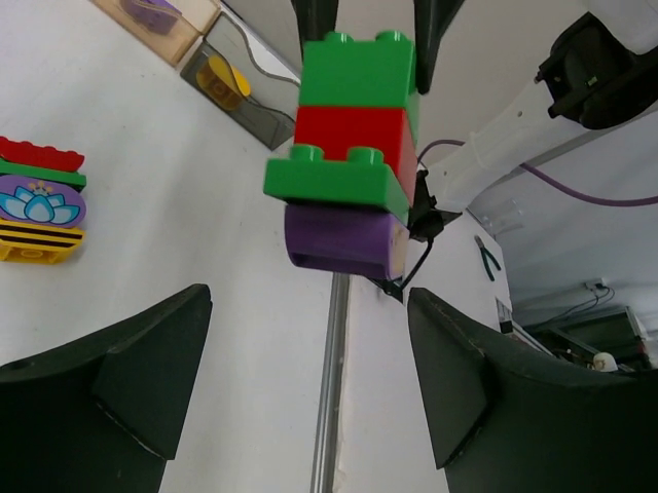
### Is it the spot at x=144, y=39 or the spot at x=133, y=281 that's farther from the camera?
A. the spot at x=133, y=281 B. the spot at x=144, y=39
B. the spot at x=144, y=39

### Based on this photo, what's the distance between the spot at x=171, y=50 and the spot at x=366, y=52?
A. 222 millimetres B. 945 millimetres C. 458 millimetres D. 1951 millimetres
C. 458 millimetres

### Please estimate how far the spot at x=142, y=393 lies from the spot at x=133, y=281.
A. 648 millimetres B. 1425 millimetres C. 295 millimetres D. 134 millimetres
C. 295 millimetres

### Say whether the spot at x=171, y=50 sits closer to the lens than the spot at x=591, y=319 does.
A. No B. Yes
B. Yes

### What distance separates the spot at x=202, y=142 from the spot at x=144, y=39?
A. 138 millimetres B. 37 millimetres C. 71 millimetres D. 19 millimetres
A. 138 millimetres

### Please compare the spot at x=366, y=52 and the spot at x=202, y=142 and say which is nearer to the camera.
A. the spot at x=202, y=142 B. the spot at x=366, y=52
B. the spot at x=366, y=52

